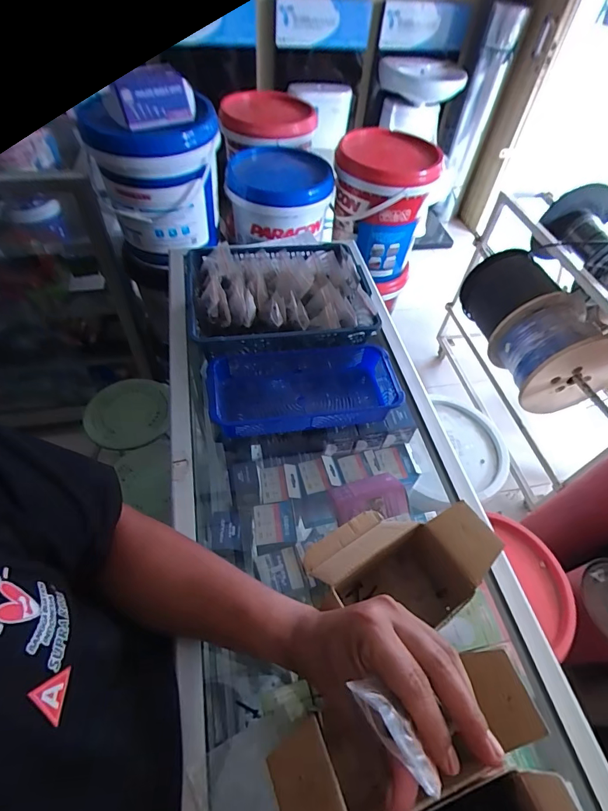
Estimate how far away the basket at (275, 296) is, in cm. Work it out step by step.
Opposite edges: (192, 295), (369, 296)
Real size ≈ 28.6 cm
Size in pixels = sqrt((369 - 192)^2 + (296 - 295)^2) = 177 px
Focal length ≈ 410 px
Depth = focal length * real size / size in pixels = 410 * 28.6 / 177 = 66.2 cm
